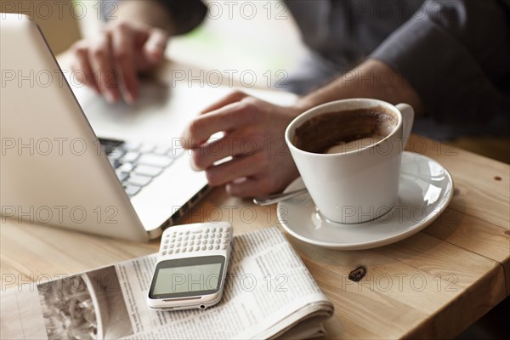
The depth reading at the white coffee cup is 768 millimeters.
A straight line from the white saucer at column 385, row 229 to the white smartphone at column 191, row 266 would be 165 millimeters long.
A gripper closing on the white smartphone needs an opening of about 61 millimeters.
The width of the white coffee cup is 103 millimeters.
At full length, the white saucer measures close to 145 millimeters.
